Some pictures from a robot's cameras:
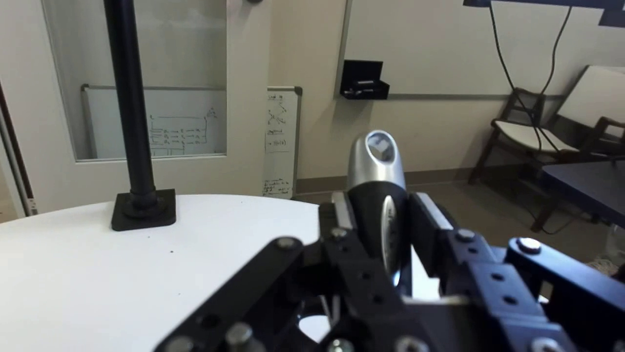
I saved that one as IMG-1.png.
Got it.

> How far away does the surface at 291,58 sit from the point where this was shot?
1.66 m
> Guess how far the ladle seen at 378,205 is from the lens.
0.15 m
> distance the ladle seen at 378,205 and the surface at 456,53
2.03 m
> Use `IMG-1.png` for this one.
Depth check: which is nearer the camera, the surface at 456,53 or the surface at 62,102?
The surface at 62,102
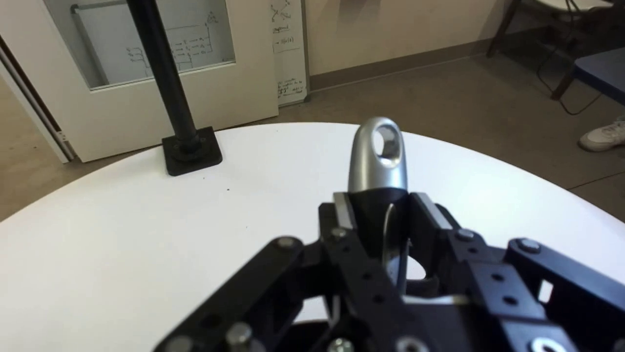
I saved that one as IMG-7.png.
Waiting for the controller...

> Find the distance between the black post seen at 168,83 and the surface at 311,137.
0.22 m
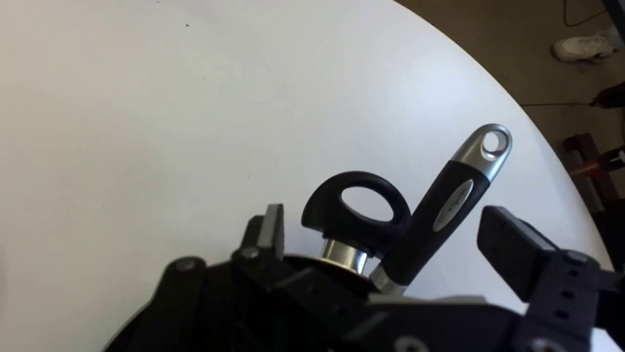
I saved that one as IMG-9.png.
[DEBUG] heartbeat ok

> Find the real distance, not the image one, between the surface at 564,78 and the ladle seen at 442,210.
1.84 m
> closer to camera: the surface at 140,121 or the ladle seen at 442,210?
The ladle seen at 442,210
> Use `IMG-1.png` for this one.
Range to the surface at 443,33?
1.84 m
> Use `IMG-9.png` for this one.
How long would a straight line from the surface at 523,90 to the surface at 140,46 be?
1.63 m
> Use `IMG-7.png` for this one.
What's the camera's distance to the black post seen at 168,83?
0.46 m
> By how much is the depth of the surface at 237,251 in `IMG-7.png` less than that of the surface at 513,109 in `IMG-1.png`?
1.77 m
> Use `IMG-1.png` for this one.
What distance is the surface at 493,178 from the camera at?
2.46 m
